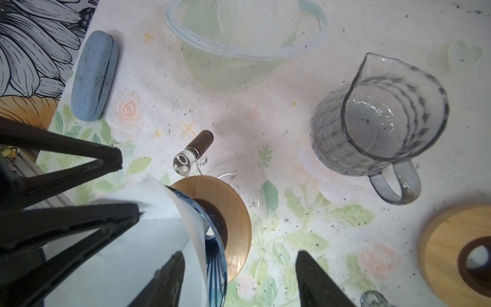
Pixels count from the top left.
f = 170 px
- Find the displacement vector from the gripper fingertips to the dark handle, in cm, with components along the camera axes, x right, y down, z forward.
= (-4.7, -7.8, 13.4)
